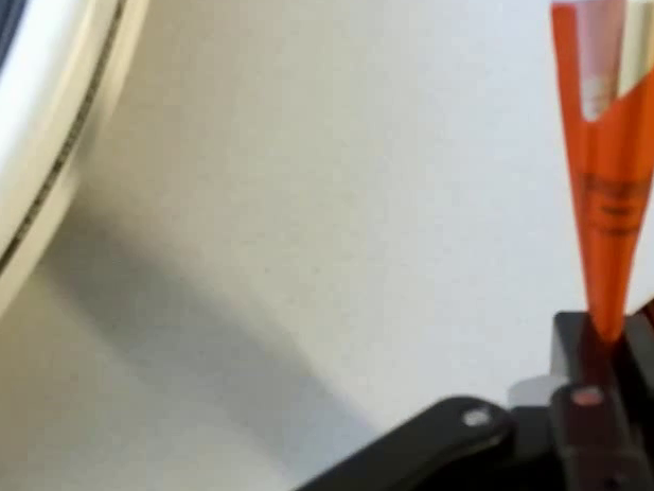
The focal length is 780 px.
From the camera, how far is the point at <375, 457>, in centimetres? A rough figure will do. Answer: 11 centimetres from the camera.
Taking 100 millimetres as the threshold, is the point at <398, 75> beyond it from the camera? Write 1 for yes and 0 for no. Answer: 1
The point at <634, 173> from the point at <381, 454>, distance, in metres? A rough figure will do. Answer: 0.06 metres
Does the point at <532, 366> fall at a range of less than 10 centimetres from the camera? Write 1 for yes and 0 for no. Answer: 0
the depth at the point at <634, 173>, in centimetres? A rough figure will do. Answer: About 13 centimetres from the camera.
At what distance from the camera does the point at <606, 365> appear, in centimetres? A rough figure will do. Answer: Roughly 14 centimetres from the viewpoint.
